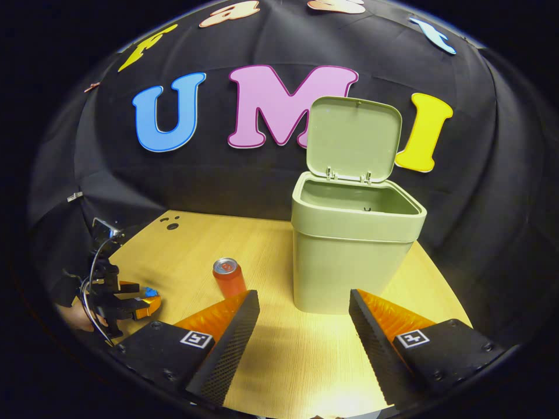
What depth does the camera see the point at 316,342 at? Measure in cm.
roughly 27.4 centimeters
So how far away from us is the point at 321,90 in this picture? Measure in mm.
roughly 394 millimeters
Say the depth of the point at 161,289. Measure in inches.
roughly 15.5 inches
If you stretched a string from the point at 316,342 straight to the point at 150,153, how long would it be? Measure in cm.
roughly 82.2 centimeters
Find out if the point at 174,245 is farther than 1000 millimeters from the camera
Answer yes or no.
no
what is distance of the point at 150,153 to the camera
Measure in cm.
roughly 55.2 centimeters
